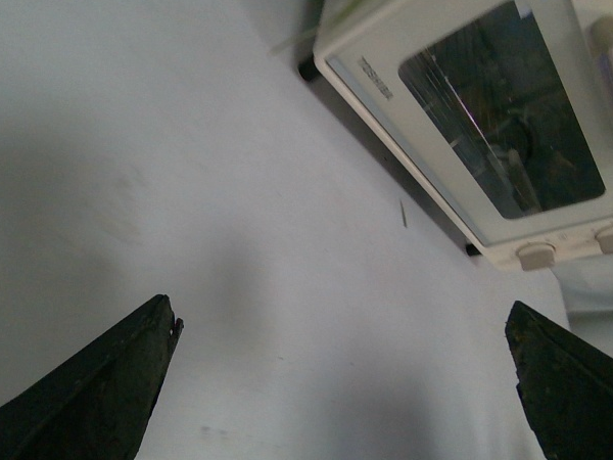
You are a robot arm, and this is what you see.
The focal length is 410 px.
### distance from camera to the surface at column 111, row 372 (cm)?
About 7.2cm

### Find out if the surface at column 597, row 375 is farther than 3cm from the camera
Yes

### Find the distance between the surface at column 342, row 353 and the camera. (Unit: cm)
About 26.4cm

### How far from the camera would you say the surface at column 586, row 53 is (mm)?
About 250mm

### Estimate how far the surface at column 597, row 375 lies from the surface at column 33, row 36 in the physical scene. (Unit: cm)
About 21.8cm

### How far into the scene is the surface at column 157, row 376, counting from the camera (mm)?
About 91mm

